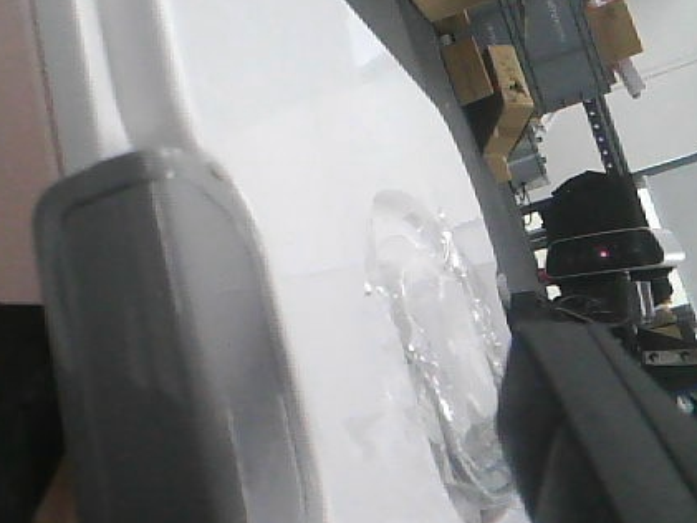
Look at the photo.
(1) How far apart are pixel <255, 250> and pixel <204, 343> in real space, point to point? Report lengths in mm. Tell me briefly.
Solution: About 27 millimetres, straight-line.
(2) how far is it pixel <598, 363> to pixel <63, 71>
Report lengths in mm. Tell me briefly.
Solution: Around 77 millimetres, point to point.
(3) What's the distance between pixel <432, 133> and pixel <227, 277>? Report lengths in mm. Tell me briefly.
Solution: approx 184 millimetres
(4) Estimate depth: pixel <204, 343>. Report lengths in mm. Tell me briefly.
Solution: I'd say 91 millimetres.
(5) Report the depth value at pixel <598, 363>. Report lengths in mm. Tell me briefly.
Solution: It's 101 millimetres away.
(6) how far away is pixel <93, 63> from the camera in this shot
Report lengths in mm. Tell me briefly.
Solution: Maybe 104 millimetres.
(7) Pixel <227, 277> is how far from the camera? Report lengths in mm. Tell me briefly.
Solution: Roughly 102 millimetres.
